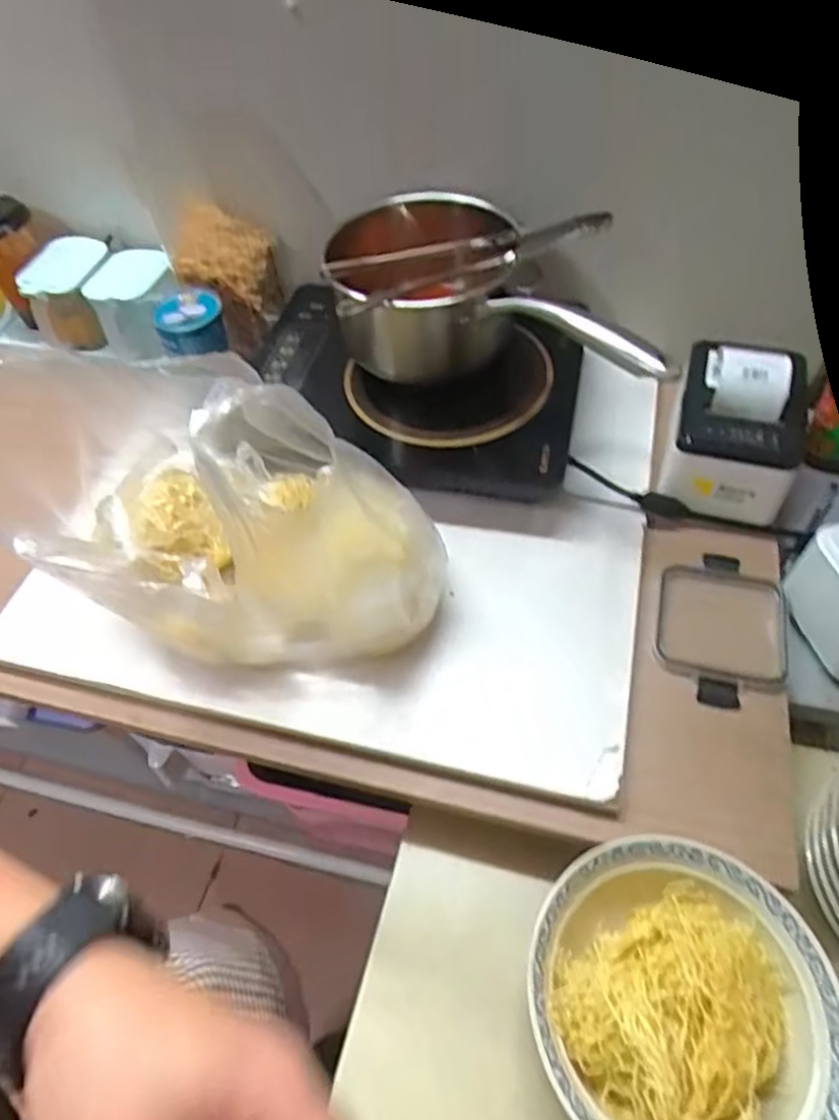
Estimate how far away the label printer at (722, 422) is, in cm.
62.2
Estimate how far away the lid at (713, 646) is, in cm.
57.0
